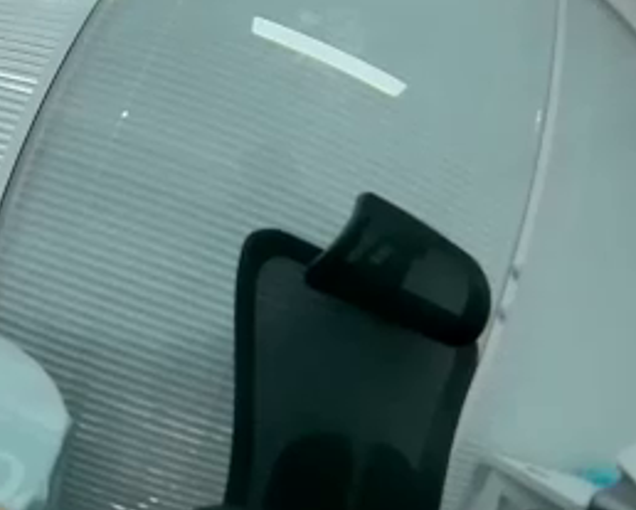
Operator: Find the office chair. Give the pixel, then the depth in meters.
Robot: (346, 373), 0.546 meters
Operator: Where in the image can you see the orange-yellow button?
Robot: No orange-yellow button in view, so I can't say.
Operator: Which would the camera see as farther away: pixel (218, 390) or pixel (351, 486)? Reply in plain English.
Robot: The more distant is pixel (218, 390).
